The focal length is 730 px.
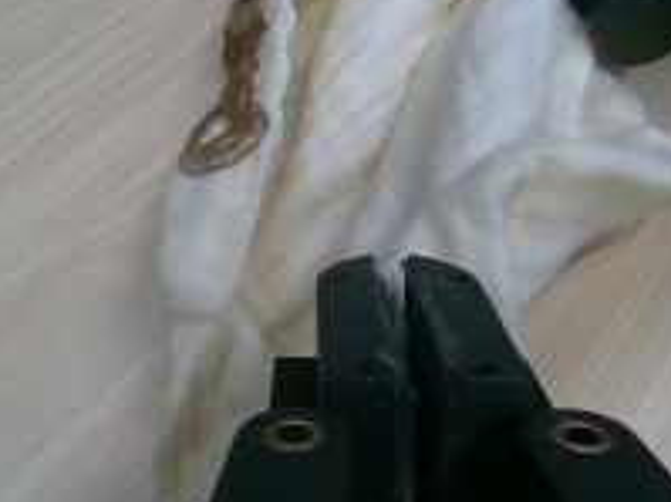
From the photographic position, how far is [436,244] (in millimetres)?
126

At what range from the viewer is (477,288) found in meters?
0.096

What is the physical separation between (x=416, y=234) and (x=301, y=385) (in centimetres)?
4.9

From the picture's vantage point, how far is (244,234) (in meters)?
0.146

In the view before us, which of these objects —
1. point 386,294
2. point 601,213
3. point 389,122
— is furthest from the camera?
point 389,122

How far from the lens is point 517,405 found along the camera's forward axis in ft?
0.252

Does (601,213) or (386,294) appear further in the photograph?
(601,213)

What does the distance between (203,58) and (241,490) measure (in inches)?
6.12

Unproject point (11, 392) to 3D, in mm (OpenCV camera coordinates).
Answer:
(-66, 29, 148)

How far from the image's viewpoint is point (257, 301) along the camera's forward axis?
159 millimetres

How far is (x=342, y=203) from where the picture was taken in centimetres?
16.5

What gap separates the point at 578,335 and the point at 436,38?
0.077m

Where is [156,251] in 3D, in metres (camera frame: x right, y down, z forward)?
(-0.041, 0.000, 0.167)

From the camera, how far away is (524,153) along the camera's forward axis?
127mm

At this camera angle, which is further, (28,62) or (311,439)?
(28,62)

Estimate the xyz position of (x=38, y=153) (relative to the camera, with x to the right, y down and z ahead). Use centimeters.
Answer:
(-7.3, -2.4, 18.0)

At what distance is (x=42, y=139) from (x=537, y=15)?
12.2 cm

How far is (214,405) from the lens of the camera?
0.465 ft

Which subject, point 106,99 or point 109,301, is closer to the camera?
point 109,301

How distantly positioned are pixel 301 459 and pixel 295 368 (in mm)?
23

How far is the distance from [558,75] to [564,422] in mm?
106

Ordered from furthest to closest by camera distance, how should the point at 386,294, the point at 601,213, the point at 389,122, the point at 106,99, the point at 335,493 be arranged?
the point at 106,99, the point at 389,122, the point at 601,213, the point at 386,294, the point at 335,493

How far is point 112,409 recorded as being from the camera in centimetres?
14.7
